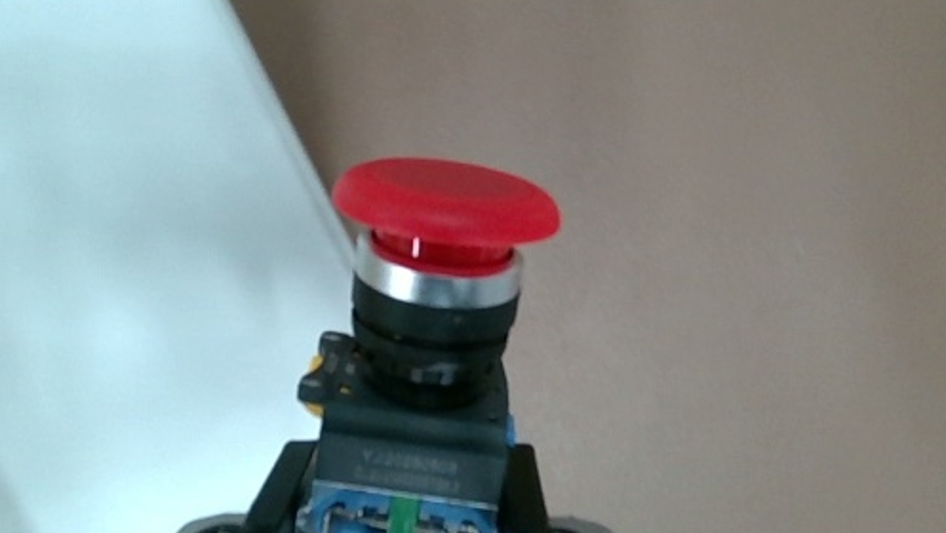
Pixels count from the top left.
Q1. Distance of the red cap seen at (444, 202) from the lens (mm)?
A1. About 122 mm

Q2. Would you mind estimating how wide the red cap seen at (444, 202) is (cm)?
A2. About 3.9 cm

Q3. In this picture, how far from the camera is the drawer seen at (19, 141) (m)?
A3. About 0.269 m

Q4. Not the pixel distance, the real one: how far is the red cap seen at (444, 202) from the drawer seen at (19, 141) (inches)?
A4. About 8.6 in

